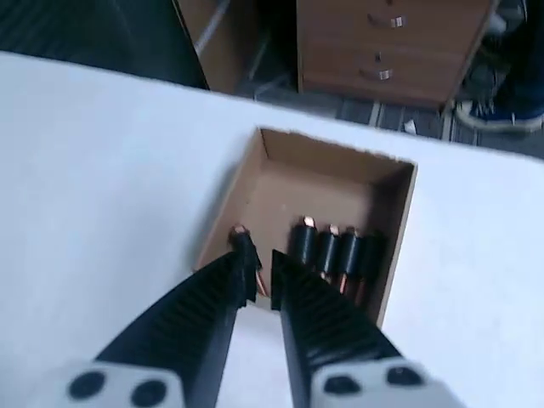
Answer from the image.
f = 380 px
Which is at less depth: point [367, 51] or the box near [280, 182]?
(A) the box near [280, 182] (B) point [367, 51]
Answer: A
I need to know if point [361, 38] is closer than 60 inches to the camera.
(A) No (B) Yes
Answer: B
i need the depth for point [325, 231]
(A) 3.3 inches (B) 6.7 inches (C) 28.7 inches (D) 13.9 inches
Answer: D
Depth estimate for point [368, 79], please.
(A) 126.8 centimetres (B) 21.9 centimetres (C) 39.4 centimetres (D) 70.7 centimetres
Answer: A
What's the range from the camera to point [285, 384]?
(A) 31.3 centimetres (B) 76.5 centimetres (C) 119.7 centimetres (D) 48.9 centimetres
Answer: A
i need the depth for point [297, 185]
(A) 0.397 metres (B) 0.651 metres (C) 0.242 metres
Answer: A
